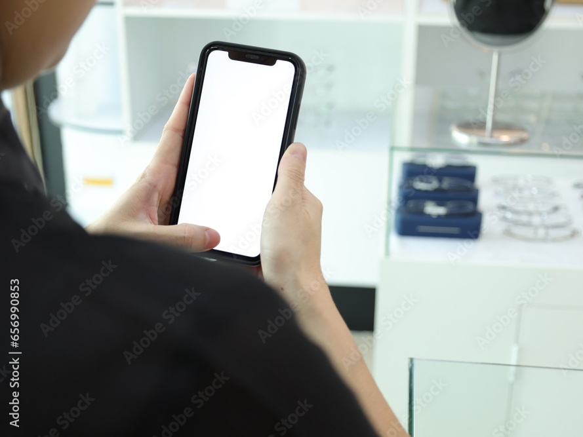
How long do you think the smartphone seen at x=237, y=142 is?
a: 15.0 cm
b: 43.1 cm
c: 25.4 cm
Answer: a: 15.0 cm
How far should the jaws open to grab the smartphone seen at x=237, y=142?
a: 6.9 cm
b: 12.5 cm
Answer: a: 6.9 cm
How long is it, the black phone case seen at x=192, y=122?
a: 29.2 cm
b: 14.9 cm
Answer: b: 14.9 cm
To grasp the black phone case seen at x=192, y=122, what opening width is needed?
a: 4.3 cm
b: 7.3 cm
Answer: b: 7.3 cm
